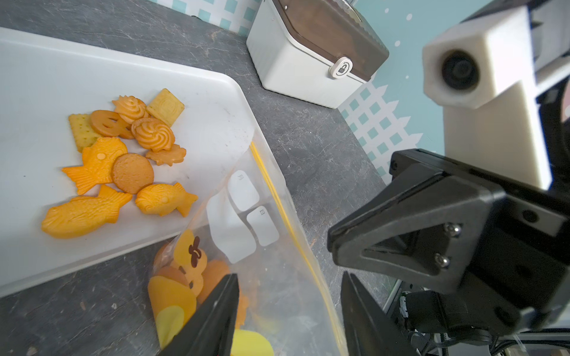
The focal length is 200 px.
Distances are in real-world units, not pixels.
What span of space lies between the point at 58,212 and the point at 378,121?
73.6cm

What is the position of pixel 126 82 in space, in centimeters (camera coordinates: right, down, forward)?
(-23.1, -12.1, 28.5)

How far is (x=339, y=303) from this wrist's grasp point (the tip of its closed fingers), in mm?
280

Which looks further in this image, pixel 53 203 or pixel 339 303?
pixel 339 303

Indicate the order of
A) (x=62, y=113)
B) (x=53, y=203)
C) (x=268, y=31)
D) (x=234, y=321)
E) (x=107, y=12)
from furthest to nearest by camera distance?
(x=268, y=31), (x=107, y=12), (x=62, y=113), (x=53, y=203), (x=234, y=321)

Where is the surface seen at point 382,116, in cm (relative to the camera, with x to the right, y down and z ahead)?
(31.4, -17.5, 66.0)

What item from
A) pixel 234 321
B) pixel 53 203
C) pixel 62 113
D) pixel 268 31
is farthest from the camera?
pixel 268 31

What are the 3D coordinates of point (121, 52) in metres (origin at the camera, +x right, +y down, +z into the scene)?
(-0.243, -0.164, 0.290)

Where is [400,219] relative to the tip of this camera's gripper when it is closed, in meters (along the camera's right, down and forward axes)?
(0.057, -0.028, 0.007)

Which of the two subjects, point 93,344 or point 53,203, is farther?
point 53,203

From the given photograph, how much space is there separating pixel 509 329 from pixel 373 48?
0.551 metres

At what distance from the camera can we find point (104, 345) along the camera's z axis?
16.4 cm

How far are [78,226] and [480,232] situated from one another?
0.288 metres

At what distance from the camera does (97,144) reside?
0.209 m

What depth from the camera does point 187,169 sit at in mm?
278

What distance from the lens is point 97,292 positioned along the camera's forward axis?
0.176 m

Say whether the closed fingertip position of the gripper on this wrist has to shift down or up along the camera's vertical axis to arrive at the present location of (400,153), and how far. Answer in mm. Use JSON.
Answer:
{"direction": "up", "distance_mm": 64}

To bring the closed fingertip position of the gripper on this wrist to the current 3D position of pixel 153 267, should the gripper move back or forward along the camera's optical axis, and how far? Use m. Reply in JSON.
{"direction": "forward", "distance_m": 0.104}

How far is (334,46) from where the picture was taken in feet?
1.461

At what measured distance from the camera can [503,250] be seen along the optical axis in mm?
100

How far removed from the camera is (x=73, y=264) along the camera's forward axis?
17.4 centimetres

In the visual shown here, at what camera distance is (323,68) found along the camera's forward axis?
48.6cm

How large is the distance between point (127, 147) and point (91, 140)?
3.2cm

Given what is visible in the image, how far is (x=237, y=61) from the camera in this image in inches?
19.14

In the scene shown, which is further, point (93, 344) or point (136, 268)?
point (136, 268)

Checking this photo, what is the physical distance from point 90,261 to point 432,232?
10.66 inches

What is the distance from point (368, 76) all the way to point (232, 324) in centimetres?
64.1
